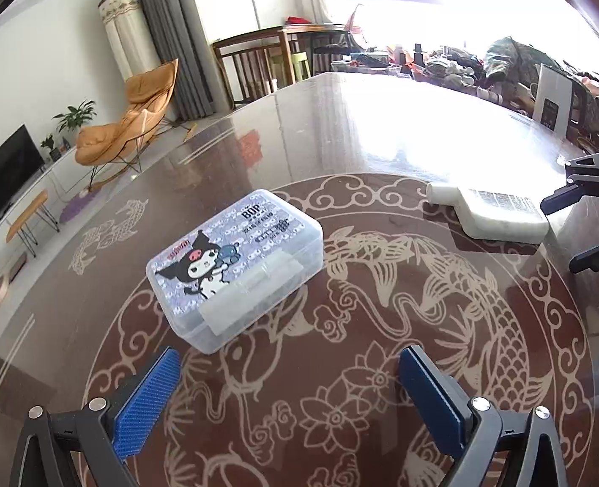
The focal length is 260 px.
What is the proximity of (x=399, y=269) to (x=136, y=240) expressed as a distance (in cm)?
21.9

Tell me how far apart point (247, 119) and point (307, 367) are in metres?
0.389

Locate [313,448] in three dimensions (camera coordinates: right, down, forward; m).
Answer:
(0.007, 0.089, 0.088)

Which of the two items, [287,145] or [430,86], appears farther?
[430,86]

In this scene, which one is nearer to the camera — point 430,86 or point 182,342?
point 182,342

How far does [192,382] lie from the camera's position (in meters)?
0.115

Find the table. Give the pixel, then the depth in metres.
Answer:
[379, 128], 0.302 metres

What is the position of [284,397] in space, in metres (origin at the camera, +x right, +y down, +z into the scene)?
(-0.006, 0.071, 0.107)

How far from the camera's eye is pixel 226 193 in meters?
0.232

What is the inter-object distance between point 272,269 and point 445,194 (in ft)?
0.466

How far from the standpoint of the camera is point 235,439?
9.3 centimetres

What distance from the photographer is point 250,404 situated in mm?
105

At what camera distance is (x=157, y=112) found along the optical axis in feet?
4.271

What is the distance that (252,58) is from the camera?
5.549 ft

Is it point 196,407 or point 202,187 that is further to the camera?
point 202,187

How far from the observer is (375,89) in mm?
468

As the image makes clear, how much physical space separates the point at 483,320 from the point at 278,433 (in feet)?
0.413

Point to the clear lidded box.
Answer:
(235,268)

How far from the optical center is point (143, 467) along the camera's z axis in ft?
0.258
